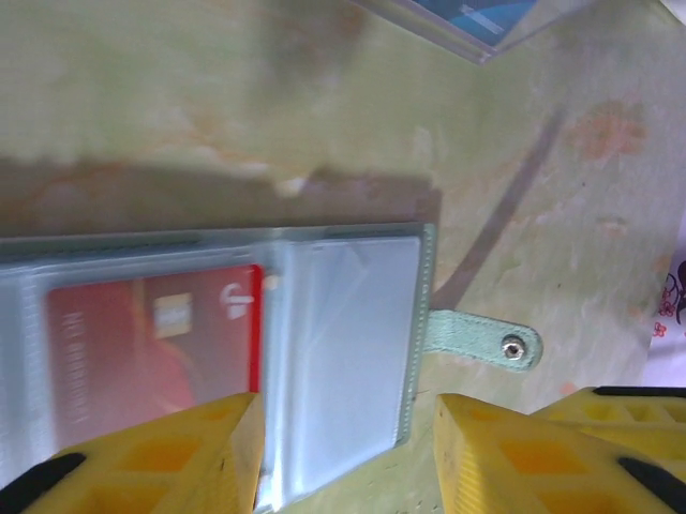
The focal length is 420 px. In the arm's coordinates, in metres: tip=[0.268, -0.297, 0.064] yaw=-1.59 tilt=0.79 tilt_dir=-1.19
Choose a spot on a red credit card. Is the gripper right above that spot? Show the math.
Red credit card: at (146, 348)
Where the gripper would land: (254, 333)
Error right in the image: about -0.030 m
Error up in the image: about 0.005 m (as if seen from straight overhead; perspective puts the point's pixel below the landing spot)
Image right, in the arm's axes = (cos(yaw), sin(yaw)) = (cos(-1.59), sin(-1.59)) = (-0.019, -1.000)
Image up, in the arm's axes = (-sin(yaw), cos(yaw)) = (1.000, -0.019)
Move = error right * image right + error up * image up = -0.030 * (-0.019, -1.000) + 0.005 * (1.000, -0.019) = (0.006, 0.030) m
Target = tip + move = (0.268, -0.297) + (0.006, 0.030) = (0.274, -0.267) m
Length of the move = sqrt(0.006^2 + 0.030^2) = 0.031 m
Lined up (within 0.02 m)? 0.031 >= 0.02, so no
